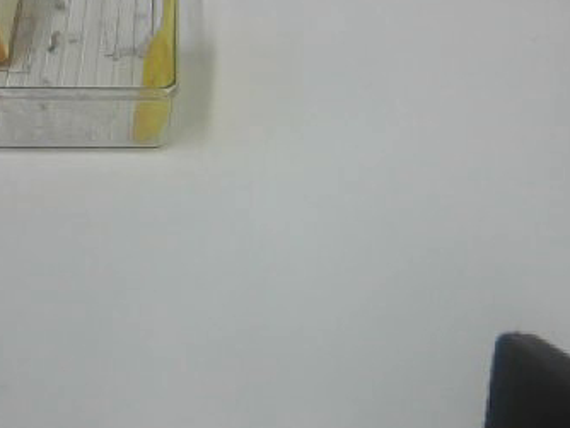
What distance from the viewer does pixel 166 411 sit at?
14.45 inches

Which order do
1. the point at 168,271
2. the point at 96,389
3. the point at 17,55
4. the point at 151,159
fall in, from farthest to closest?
the point at 17,55 → the point at 151,159 → the point at 168,271 → the point at 96,389

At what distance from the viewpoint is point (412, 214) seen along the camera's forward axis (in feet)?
1.480

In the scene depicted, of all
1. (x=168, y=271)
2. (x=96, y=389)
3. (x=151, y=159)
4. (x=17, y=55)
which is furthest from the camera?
(x=17, y=55)

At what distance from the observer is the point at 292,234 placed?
435mm

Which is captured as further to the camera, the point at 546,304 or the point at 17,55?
the point at 17,55

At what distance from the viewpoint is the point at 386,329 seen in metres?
0.405

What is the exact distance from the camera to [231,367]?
0.383 m

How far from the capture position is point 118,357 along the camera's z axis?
381 millimetres

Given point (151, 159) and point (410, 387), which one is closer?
point (410, 387)

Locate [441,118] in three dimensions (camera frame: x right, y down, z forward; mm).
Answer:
(88, -55, 499)

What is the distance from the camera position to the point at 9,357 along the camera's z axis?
375 millimetres

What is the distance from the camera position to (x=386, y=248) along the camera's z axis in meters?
0.435

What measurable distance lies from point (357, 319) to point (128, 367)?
0.355 ft

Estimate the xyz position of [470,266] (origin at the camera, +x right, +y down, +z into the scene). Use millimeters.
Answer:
(90, 26, 433)

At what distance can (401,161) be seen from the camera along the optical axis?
0.475 metres

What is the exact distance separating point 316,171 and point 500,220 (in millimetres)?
97

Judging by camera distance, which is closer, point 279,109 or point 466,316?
point 466,316

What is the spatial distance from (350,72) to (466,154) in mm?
87

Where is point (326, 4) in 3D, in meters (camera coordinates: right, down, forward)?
(0.027, -0.137, 0.556)

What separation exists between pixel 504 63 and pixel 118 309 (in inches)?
11.25

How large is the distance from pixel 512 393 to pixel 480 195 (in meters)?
0.357

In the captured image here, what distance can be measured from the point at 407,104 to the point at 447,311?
14.1 cm
